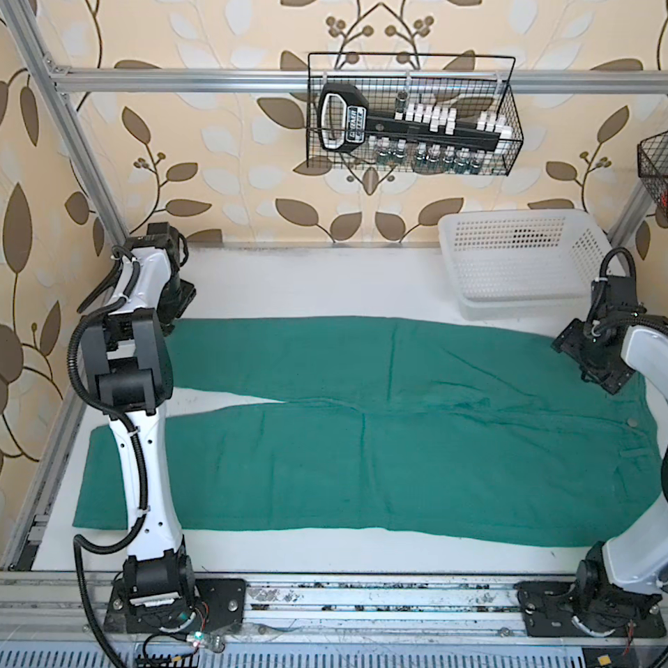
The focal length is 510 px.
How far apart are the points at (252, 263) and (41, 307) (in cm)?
45.3
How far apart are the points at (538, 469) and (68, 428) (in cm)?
87.0
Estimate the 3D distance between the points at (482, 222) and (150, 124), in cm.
73.4
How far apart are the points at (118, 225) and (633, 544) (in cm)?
114.9
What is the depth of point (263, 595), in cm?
77.0
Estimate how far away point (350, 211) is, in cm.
119.0
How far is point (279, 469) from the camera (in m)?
0.891
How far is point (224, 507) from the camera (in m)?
0.853
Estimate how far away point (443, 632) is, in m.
0.744
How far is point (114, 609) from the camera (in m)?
0.749
